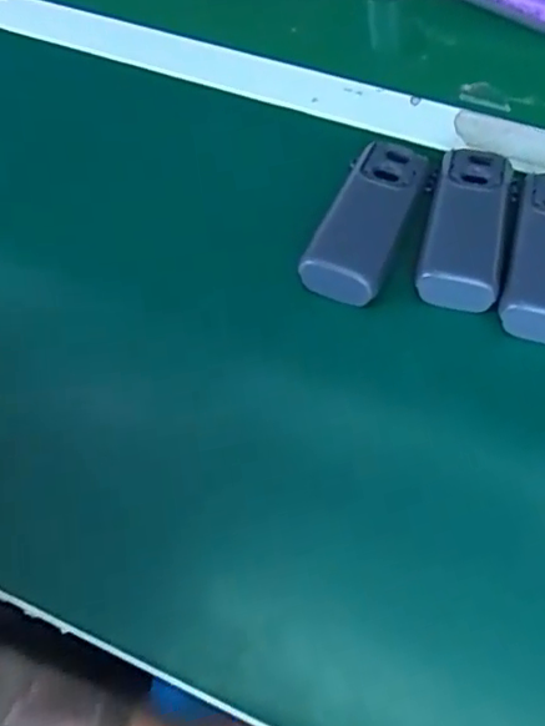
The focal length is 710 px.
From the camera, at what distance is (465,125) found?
0.412 meters

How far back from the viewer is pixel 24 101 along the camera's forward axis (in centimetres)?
54.4

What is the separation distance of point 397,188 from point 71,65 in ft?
0.887

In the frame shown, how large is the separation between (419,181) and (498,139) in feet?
0.236

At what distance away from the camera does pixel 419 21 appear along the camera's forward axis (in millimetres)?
496

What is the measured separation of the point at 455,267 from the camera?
0.334 metres

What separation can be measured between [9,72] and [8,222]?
161mm

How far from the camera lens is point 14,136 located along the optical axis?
580mm

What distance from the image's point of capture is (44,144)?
576mm

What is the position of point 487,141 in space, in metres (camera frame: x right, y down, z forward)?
(0.131, -0.136, 0.406)

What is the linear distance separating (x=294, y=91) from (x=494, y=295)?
19.4cm

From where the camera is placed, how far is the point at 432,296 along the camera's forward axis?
1.130 feet

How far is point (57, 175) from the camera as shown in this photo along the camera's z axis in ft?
1.971

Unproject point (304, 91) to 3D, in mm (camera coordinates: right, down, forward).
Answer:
(20, -174, 432)

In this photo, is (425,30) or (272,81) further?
(425,30)

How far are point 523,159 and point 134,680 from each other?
351mm

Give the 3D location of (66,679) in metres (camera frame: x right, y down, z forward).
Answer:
(-0.099, 0.152, 0.399)

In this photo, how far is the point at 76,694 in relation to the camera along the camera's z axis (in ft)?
1.296

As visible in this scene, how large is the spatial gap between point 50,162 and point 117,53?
15.7 centimetres
